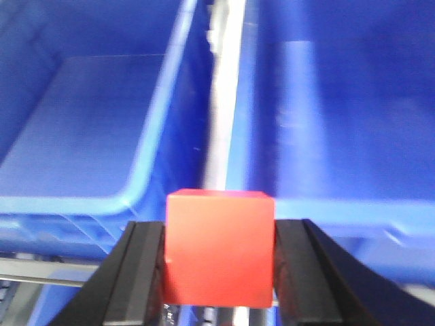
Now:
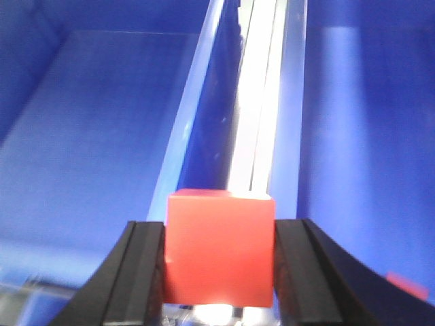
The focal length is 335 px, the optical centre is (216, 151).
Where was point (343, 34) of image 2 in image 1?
[300, 46]
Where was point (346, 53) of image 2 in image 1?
[304, 61]
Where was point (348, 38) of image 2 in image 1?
[304, 49]
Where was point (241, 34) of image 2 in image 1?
[211, 50]
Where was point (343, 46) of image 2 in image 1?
[301, 56]
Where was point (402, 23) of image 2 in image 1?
[348, 34]
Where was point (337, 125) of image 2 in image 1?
[297, 118]
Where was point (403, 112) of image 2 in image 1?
[352, 103]
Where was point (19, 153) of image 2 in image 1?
[22, 160]
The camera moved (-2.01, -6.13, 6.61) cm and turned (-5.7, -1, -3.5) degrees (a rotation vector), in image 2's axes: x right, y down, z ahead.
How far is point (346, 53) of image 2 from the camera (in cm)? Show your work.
Match in image 1: (304, 61)
Lens distortion: small
With the camera's turn undone = (304, 61) rotated by (5.7, 1, 3.5) degrees = (320, 30)
Shift in x = 320 - 346 = -26 px
Pixels from centre = 320 - 216 = 104 px
Depth = (focal length * move right - pixels from centre * move ahead) / shift = (335 * (-2.01) - 104 * 6.61) / (-26) = (-673.35 - 687.44) / (-26) = -1360.79 / (-26) = 52.3 cm
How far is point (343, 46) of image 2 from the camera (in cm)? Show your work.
Match in image 1: (301, 56)
Lens distortion: small
With the camera's turn undone = (301, 56) rotated by (5.7, 1, 3.5) degrees = (317, 24)
Shift in x = 317 - 343 = -26 px
Pixels from centre = 317 - 216 = 101 px
Depth = (focal length * move right - pixels from centre * move ahead) / shift = (335 * (-2.01) - 101 * 6.61) / (-26) = (-673.35 - 667.61) / (-26) = -1340.96 / (-26) = 51.6 cm
